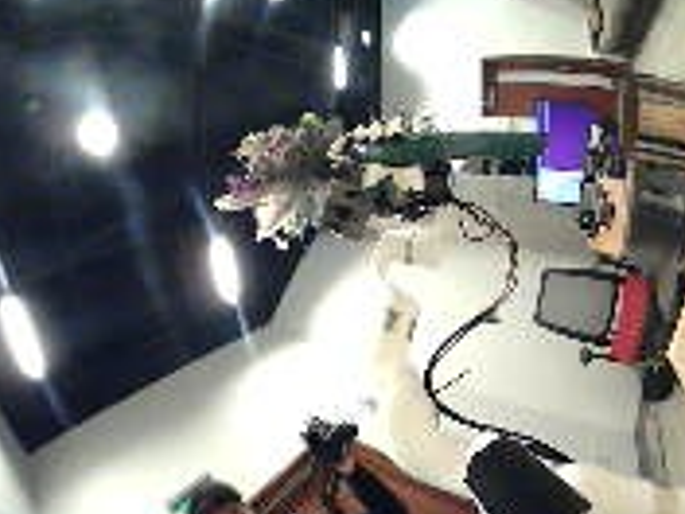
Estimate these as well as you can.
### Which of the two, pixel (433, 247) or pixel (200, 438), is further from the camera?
pixel (200, 438)

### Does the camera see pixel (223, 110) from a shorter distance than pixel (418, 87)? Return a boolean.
true

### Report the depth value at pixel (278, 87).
about 3.37 m

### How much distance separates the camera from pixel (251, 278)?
about 3.60 m

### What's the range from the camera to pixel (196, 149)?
about 2.78 m

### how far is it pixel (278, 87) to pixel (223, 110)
about 0.81 m

